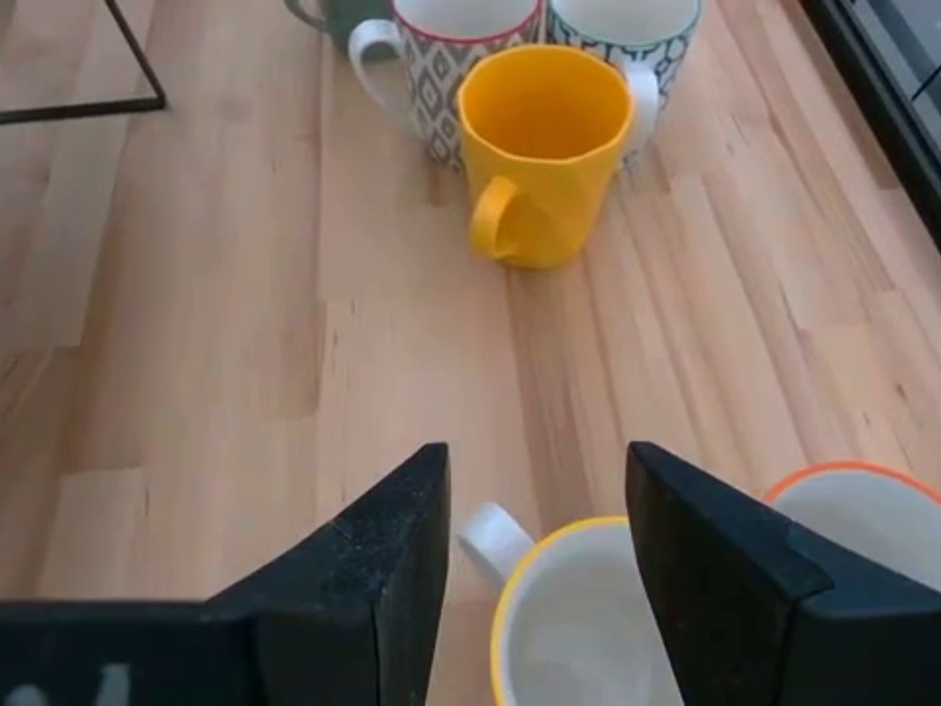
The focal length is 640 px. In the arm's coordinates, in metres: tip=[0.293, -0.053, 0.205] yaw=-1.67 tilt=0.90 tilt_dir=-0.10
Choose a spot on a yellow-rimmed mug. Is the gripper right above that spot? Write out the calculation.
Yellow-rimmed mug: pixel (579, 618)
Where the gripper would land: (526, 590)
Offset right in the picture ~ 0.019 m
Offset up in the picture ~ -0.005 m
Picture right, in the arm's axes = (cos(yaw), sin(yaw)) = (cos(-1.67), sin(-1.67)) = (-0.099, -0.995)
Picture up, in the arm's axes = (-sin(yaw), cos(yaw)) = (0.995, -0.099)
Move = offset right * picture right + offset up * picture up = 0.019 * (-0.099, -0.995) + (-0.005) * (0.995, -0.099) = (-0.007, -0.018) m
Goal = tip + move = (0.293, -0.053) + (-0.007, -0.018) = (0.286, -0.071) m
Distance to move = sqrt((-0.007)**2 + (-0.018)**2) = 0.019 m
Lined up (within 0.02 m)? 0.019 < 0.02, so yes
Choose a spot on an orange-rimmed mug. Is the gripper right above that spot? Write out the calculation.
Orange-rimmed mug: pixel (883, 530)
Where the gripper would land: (526, 590)
Offset right in the picture ~ 0.130 m
Offset up in the picture ~ 0.023 m
Picture right, in the arm's axes = (cos(yaw), sin(yaw)) = (cos(-1.67), sin(-1.67)) = (-0.099, -0.995)
Picture up, in the arm's axes = (-sin(yaw), cos(yaw)) = (0.995, -0.099)
Move = offset right * picture right + offset up * picture up = 0.130 * (-0.099, -0.995) + 0.023 * (0.995, -0.099) = (0.010, -0.132) m
Goal = tip + move = (0.293, -0.053) + (0.010, -0.132) = (0.303, -0.185) m
Distance to move = sqrt(0.010**2 + (-0.132)**2) = 0.132 m
Lined up (within 0.02 m)? 0.132 >= 0.02, so no
